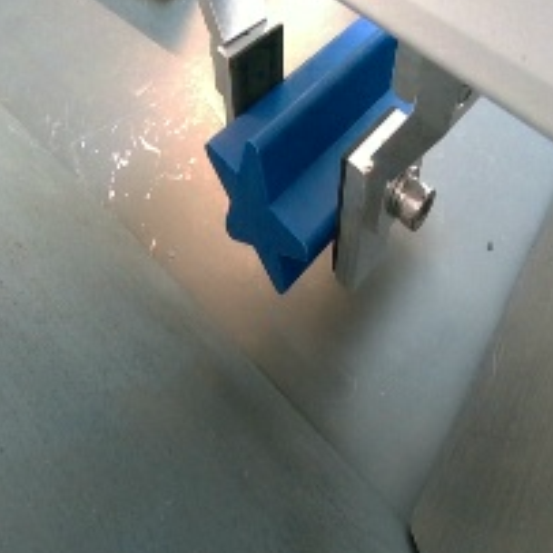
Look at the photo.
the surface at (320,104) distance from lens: 136 mm
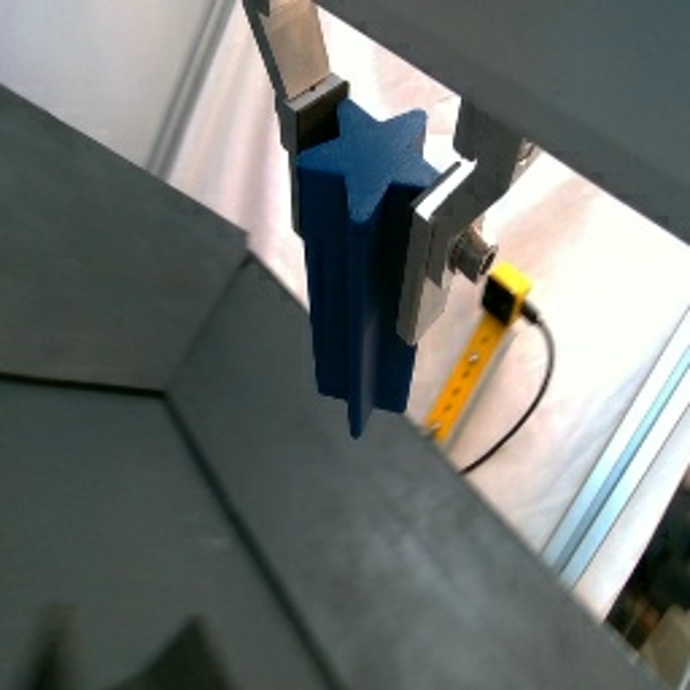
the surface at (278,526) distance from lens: 424 mm
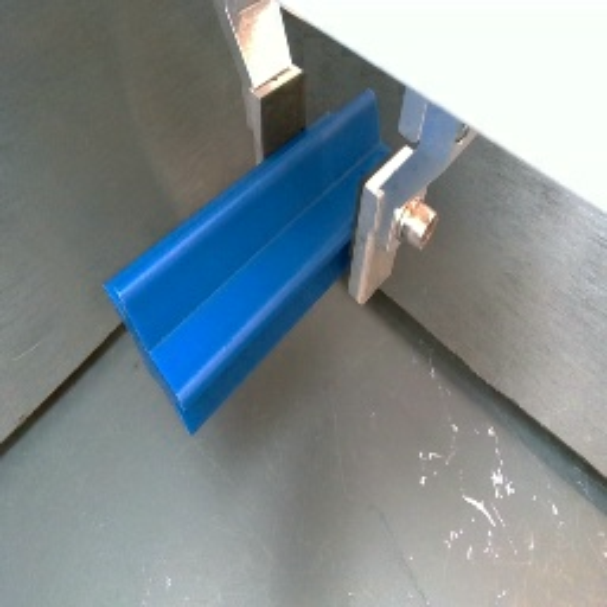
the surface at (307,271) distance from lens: 131 mm
